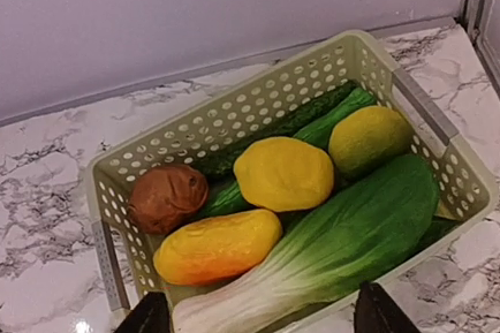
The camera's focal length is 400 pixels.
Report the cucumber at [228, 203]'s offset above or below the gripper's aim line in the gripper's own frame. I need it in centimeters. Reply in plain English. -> Go 14.6 centimetres down.
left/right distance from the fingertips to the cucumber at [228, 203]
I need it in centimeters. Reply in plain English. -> Should be 2.2 centimetres left.
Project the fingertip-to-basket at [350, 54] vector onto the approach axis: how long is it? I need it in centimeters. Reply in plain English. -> Approx. 30.3 centimetres.
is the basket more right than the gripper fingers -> Yes.
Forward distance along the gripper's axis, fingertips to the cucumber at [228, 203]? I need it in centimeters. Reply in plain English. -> 22.2 centimetres forward.
